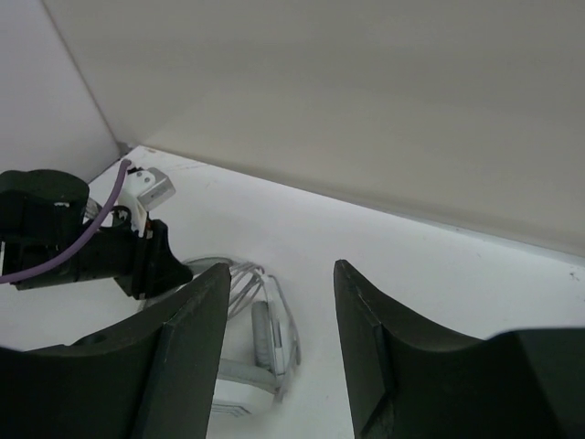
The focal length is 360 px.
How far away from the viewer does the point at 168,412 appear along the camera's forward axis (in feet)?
0.249

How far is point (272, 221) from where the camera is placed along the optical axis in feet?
2.297

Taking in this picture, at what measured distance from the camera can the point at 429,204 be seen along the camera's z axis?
0.645 metres

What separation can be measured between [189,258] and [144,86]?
40.8cm

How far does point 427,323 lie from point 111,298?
2.135ft

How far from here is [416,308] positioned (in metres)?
0.537

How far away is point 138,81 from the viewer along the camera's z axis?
78.5cm

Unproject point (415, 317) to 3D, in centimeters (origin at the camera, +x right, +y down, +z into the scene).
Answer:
(2.9, 2.3, 8.7)

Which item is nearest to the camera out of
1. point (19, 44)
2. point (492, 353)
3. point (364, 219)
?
point (492, 353)

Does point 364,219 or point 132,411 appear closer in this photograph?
point 132,411

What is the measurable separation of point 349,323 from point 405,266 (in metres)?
0.515

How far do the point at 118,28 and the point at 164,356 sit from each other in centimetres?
81.7

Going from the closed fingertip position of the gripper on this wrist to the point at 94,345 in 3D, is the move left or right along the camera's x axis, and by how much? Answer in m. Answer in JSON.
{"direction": "left", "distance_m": 0.033}

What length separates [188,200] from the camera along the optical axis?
2.547 ft

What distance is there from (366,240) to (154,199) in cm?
37.6

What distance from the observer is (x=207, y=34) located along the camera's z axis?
614 mm

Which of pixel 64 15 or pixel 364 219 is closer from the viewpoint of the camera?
pixel 364 219

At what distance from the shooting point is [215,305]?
0.390 ft

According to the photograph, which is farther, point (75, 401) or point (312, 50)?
point (312, 50)

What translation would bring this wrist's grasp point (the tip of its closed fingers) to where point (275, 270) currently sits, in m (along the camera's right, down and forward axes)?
(-0.027, 0.063, 0.469)

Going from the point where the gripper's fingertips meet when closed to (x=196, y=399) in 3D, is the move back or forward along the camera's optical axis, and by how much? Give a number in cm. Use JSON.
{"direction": "back", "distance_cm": 5.4}

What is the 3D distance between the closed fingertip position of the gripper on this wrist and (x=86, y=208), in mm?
279

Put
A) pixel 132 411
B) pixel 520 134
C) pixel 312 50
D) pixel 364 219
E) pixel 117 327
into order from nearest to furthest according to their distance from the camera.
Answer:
pixel 132 411 → pixel 117 327 → pixel 520 134 → pixel 312 50 → pixel 364 219

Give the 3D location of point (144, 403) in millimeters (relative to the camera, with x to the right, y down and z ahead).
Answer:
(-27, 33, 65)

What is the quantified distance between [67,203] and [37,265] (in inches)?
2.42

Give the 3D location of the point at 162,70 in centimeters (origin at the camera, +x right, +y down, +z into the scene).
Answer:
(-26.8, -30.7, 72.8)

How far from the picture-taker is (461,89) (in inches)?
19.08
